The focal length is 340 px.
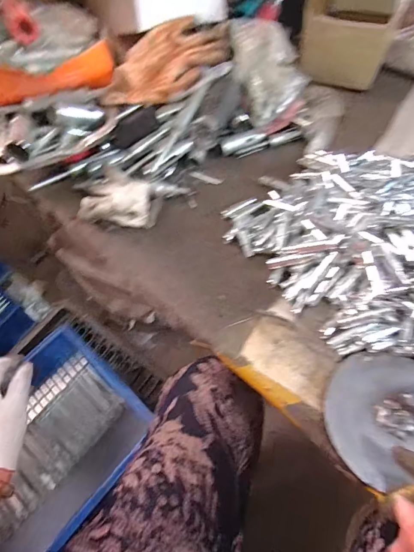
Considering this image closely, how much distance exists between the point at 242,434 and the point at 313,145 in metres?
0.42

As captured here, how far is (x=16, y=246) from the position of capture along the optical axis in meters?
1.23

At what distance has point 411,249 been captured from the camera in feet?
1.16

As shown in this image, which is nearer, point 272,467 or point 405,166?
point 405,166

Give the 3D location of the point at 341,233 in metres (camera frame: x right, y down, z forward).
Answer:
(0.155, -0.049, 0.390)

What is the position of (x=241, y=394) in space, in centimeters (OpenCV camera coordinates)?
(4.4, 14.9, 42.6)

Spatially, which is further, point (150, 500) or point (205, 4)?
point (205, 4)

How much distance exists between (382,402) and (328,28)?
1.814 feet

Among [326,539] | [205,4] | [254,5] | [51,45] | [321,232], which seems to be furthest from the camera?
[326,539]

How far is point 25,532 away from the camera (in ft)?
1.78

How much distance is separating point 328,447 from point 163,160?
15.14 inches

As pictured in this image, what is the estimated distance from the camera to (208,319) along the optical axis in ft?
1.23

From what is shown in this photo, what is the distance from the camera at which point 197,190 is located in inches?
18.31

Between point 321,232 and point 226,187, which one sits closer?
point 321,232

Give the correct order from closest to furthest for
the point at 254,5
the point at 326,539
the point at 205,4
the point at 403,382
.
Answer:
the point at 403,382, the point at 205,4, the point at 254,5, the point at 326,539

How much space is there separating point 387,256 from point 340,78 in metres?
0.38

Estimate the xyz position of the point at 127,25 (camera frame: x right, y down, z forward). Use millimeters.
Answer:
(-119, -372, 505)

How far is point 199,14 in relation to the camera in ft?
1.66

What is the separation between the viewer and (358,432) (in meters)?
0.31

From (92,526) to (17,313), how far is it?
639 millimetres

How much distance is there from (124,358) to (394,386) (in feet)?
1.65

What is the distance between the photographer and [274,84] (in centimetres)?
49.5

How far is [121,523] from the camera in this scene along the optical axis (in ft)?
1.29
